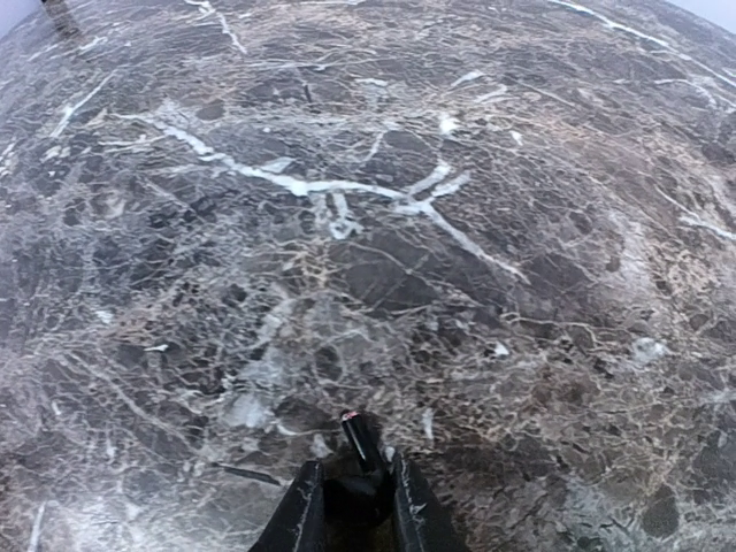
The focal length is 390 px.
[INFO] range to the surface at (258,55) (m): 0.198
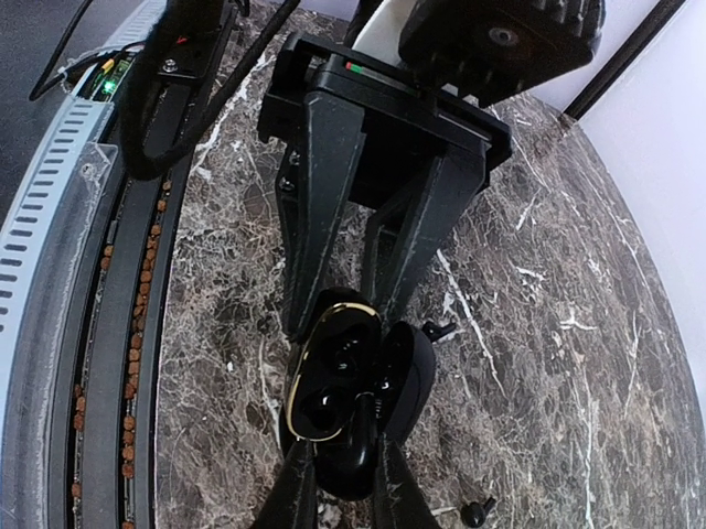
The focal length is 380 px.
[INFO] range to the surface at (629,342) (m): 0.362
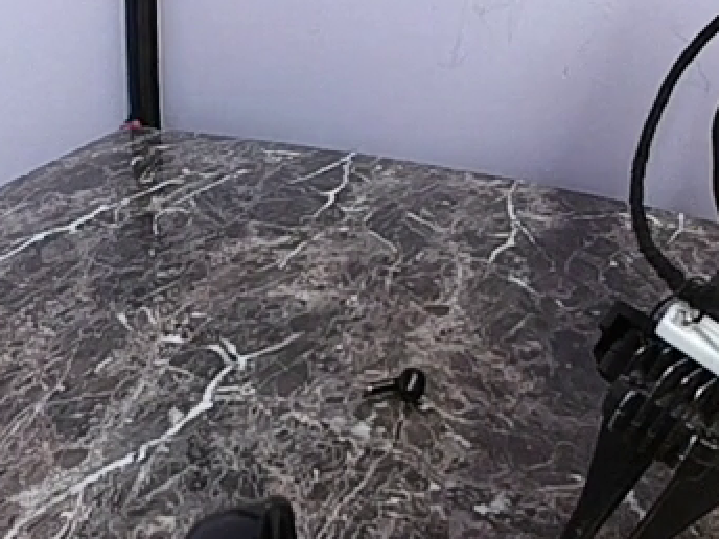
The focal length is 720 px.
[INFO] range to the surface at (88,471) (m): 0.314
